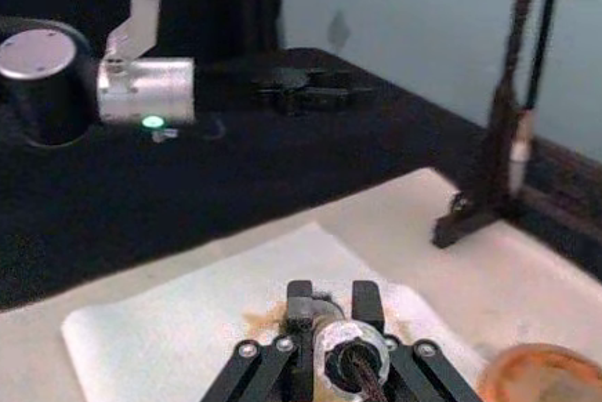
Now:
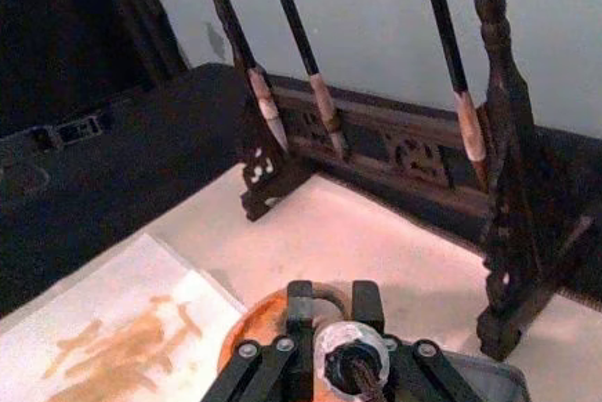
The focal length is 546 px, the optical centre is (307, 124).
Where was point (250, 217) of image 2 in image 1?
[436, 243]
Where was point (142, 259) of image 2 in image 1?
[318, 248]
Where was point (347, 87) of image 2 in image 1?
hidden
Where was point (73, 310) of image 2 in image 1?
[248, 281]
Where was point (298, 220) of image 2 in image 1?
[496, 265]
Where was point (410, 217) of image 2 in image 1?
out of view
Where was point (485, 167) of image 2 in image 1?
out of view
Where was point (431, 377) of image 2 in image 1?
on the gripper
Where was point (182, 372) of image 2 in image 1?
hidden
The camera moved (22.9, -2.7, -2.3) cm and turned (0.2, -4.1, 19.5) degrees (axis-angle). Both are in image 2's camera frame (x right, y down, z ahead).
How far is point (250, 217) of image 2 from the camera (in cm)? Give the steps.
Match in image 1: (436, 243)
Lens distortion: small
Corrected for the turn = (436, 243) rotated by (-0.2, 4.1, -19.5) degrees = (511, 190)
Shift in x = 511 - 250 = 261 px
Pixels from centre = 511 - 307 = 204 px
Depth = (focal length * move right - pixels from centre * move ahead) / shift = (546 * 22.9 - 204 * (-2.3)) / 261 = (12503.4 - (-469.2)) / 261 = 12972.6 / 261 = 49.7 cm
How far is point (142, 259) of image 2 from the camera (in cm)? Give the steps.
Match in image 1: (318, 248)
Lens distortion: small
Corrected for the turn = (318, 248) rotated by (-0.2, 4.1, -19.5) degrees = (398, 233)
Shift in x = 398 - 142 = 256 px
Pixels from centre = 398 - 307 = 91 px
Depth = (focal length * move right - pixels from centre * move ahead) / shift = (546 * 22.9 - 91 * (-2.3)) / 256 = (12503.4 - (-209.3)) / 256 = 12712.7 / 256 = 49.7 cm
